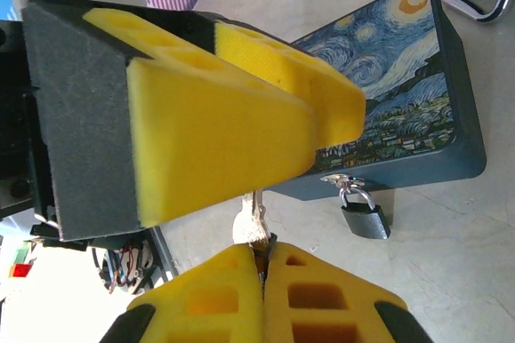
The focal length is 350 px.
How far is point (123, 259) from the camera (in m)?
0.526
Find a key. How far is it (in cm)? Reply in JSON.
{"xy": [254, 222], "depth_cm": 8.8}
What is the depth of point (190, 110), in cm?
6.6
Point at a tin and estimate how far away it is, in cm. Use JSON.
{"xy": [395, 98], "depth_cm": 22.5}
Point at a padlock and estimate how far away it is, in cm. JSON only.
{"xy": [366, 218], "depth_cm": 26.5}
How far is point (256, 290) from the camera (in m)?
0.068
